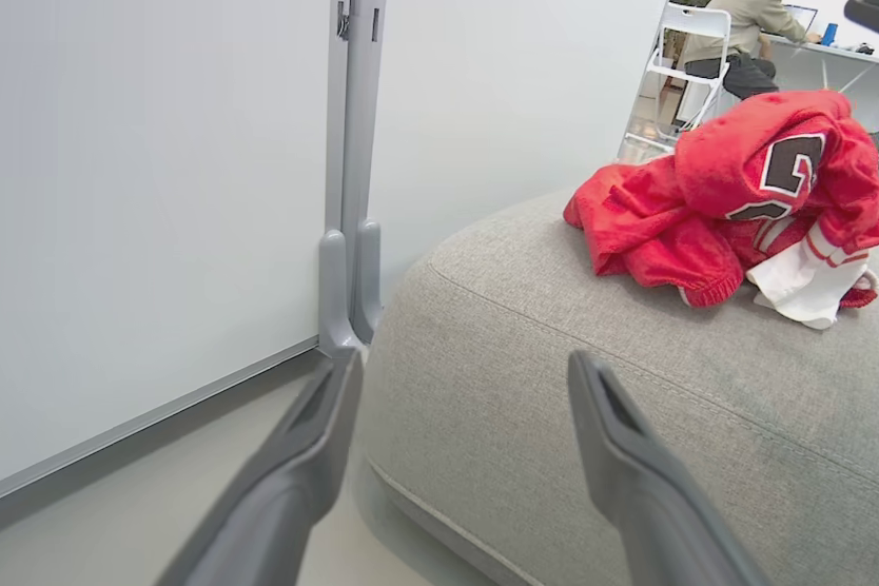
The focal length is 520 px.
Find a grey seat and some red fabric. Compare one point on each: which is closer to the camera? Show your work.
Grey seat: pixel (868, 445), depth ≈ 30.9 cm
Red fabric: pixel (648, 210), depth ≈ 39.2 cm
Compare the depths: 30.9 < 39.2
Closer to the camera: grey seat
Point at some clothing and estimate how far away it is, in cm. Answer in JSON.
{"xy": [766, 18], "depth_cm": 280.4}
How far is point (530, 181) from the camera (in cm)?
109.8
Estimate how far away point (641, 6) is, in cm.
115.8
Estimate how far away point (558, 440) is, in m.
0.373
